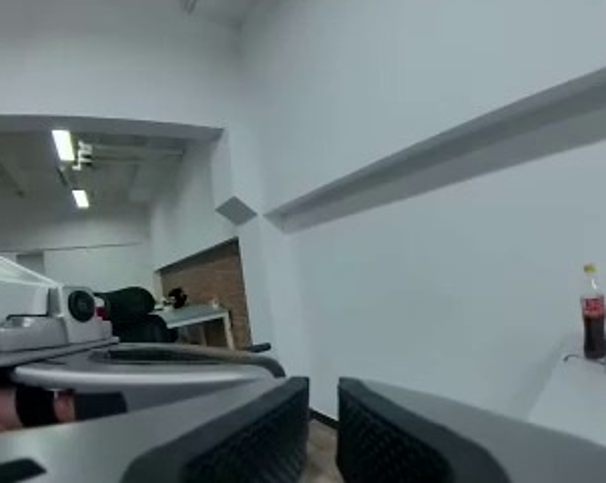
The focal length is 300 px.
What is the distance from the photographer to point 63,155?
3290 millimetres

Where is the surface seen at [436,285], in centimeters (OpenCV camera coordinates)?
(56.2, 19.0, 120.8)

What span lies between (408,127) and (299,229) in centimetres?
108.0

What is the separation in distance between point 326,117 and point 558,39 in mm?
1058

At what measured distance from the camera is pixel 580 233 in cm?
74.0

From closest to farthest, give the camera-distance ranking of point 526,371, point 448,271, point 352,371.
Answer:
point 526,371, point 448,271, point 352,371

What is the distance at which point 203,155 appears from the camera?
3230 millimetres

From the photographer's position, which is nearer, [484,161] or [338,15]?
[484,161]

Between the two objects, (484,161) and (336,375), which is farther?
(336,375)

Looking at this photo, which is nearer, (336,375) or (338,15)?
(338,15)

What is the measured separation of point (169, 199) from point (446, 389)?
473.2 cm

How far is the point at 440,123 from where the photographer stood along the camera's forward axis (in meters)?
0.964

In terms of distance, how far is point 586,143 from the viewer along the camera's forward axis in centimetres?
69.4

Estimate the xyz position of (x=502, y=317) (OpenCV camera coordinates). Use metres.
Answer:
(0.730, 0.286, 0.975)

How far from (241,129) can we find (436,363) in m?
1.889

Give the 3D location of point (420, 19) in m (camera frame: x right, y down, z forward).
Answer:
(0.452, -0.865, 0.964)

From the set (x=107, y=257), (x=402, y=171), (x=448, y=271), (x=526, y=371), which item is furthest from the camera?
(x=107, y=257)

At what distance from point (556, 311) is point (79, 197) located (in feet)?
21.654

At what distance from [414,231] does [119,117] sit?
187.7 centimetres

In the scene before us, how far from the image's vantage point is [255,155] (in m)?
2.070

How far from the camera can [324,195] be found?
5.794ft

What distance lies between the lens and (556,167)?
78.5cm

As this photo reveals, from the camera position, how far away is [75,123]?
1.621 metres
